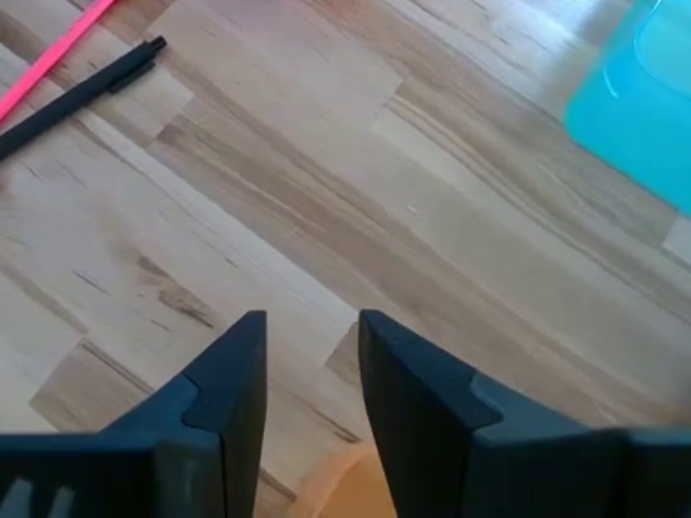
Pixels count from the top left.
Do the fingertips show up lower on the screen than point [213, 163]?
yes

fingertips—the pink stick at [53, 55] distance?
249 mm

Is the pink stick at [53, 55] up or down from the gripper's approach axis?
up

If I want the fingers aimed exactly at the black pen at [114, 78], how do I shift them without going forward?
left 100 mm / up 48 mm

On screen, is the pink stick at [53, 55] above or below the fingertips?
above

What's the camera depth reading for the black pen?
274 mm

